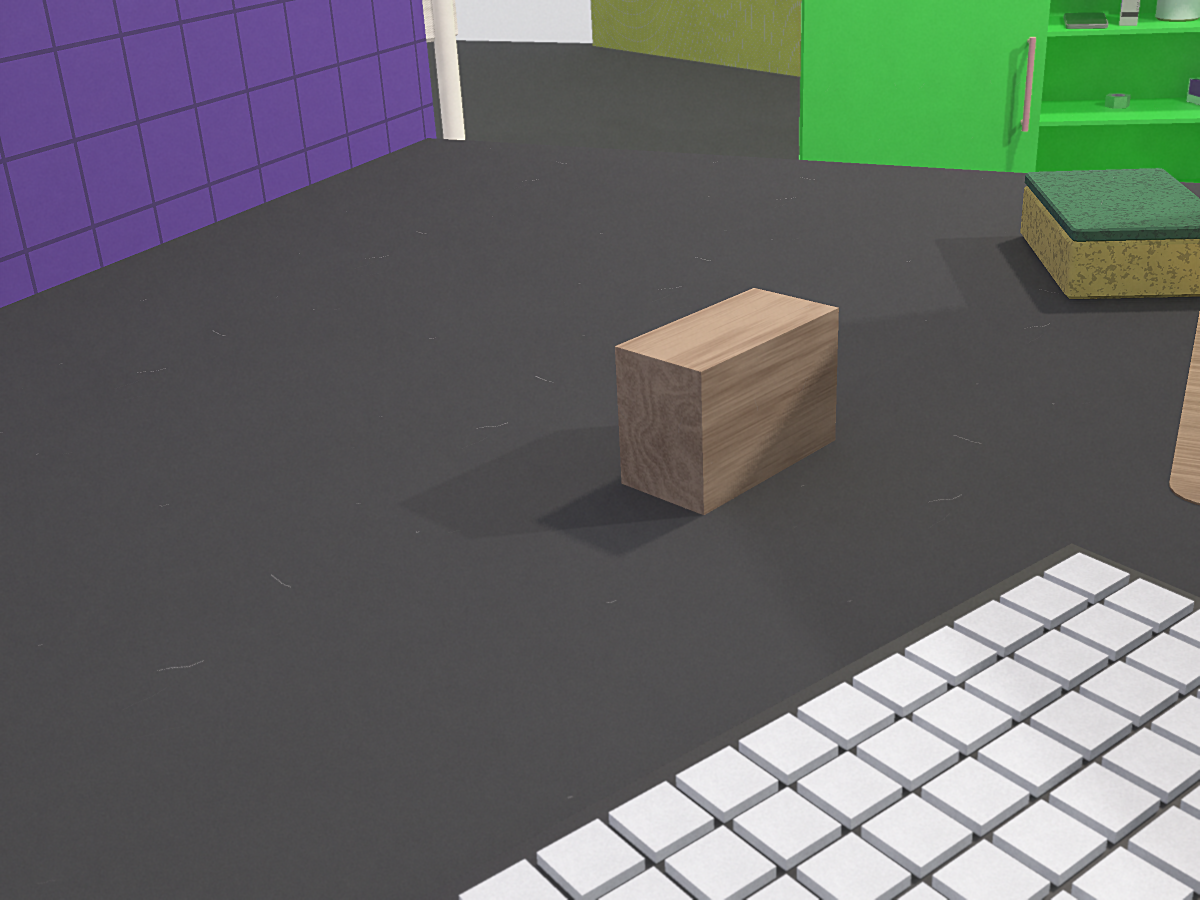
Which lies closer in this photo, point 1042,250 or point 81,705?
point 81,705

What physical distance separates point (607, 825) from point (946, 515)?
0.19m

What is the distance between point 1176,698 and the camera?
0.32 meters

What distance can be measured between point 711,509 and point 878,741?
15.1cm

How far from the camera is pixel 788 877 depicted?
0.882 feet

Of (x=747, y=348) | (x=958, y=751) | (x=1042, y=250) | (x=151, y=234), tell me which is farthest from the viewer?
(x=151, y=234)

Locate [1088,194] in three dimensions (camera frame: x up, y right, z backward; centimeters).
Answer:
(12.4, 23.8, -65.0)

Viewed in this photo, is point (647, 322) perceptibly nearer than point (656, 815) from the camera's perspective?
No

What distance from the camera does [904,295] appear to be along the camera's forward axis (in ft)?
2.08

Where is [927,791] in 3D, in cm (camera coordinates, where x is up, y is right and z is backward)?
(-7.4, 7.1, -29.0)

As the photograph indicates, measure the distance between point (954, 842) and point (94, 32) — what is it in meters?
0.64

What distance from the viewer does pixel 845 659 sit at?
36.6 centimetres

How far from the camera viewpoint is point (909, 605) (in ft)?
1.28

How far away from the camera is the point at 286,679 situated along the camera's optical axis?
371 mm

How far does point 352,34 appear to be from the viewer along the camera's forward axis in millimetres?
912

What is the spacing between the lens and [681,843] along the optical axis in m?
0.28

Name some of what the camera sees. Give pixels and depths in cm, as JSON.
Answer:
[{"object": "block", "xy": [726, 397], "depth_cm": 43.7}]

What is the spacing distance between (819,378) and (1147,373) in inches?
6.05
